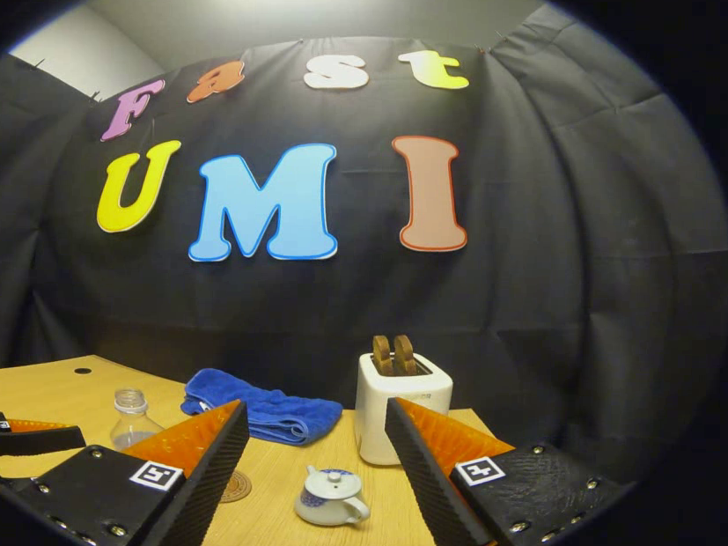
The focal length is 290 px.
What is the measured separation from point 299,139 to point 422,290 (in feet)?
1.63

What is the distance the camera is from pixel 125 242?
0.54 meters

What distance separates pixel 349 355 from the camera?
0.56 meters

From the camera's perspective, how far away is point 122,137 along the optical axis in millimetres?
577

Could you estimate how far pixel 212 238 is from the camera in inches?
21.95

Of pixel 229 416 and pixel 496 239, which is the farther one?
pixel 496 239

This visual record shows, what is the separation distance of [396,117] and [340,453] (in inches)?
33.32

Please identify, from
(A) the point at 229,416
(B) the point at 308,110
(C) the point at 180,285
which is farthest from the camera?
(B) the point at 308,110

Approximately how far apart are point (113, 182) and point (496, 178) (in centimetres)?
105.8

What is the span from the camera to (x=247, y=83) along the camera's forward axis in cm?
65.8

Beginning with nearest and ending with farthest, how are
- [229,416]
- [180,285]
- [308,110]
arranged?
[229,416]
[180,285]
[308,110]

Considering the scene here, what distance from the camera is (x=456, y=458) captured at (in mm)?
80

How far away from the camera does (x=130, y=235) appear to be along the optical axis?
21.39 inches

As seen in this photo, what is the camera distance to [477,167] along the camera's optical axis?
2.063ft

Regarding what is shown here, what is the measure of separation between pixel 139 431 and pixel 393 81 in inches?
39.94

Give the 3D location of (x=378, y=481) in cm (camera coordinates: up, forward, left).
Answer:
(-31.8, 28.5, -3.7)

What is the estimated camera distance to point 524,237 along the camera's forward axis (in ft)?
1.89

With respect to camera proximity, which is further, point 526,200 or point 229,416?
point 526,200

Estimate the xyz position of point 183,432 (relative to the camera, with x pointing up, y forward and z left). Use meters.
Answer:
(-0.078, 0.083, 0.074)

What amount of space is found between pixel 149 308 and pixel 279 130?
2.013ft

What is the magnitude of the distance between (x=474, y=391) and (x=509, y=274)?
30.8 cm

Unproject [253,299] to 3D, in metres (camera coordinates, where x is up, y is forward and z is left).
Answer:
(-0.064, 0.555, 0.231)
